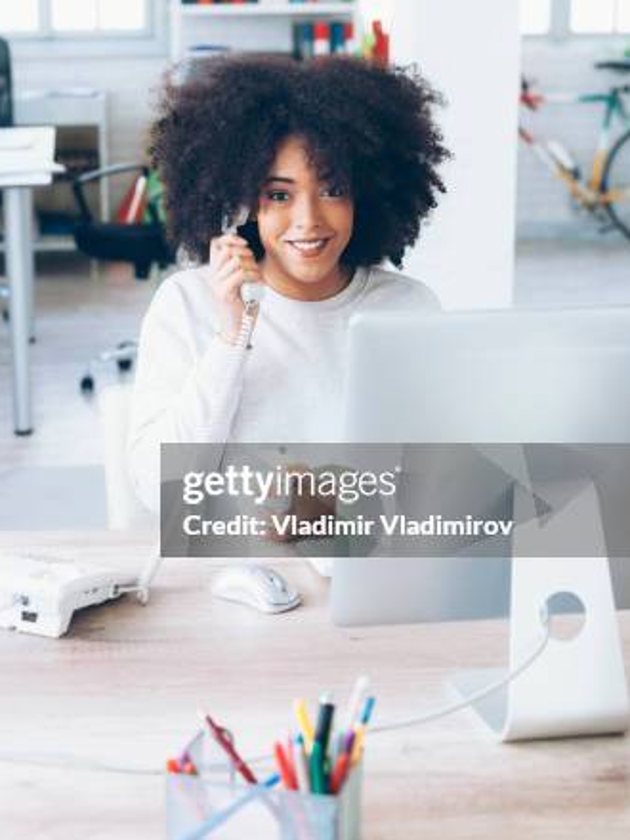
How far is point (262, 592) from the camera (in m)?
1.557
